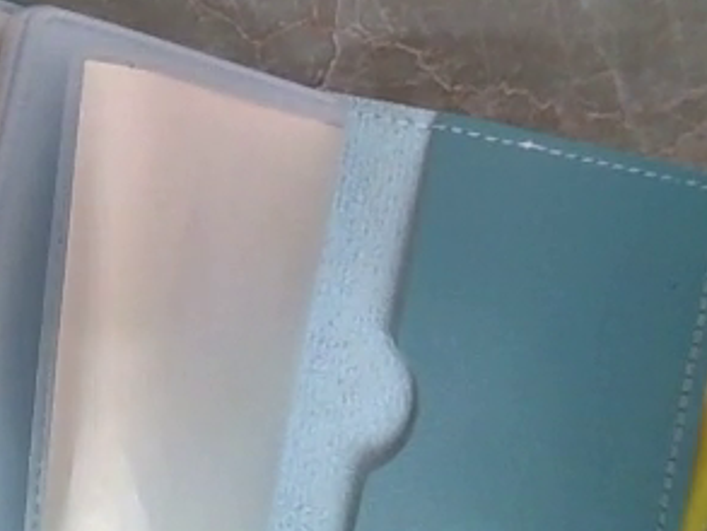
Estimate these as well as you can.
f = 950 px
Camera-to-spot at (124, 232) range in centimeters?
13.1 centimeters

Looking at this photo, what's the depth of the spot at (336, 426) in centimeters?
16.5 centimeters

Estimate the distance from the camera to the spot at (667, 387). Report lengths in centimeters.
17.8 centimeters

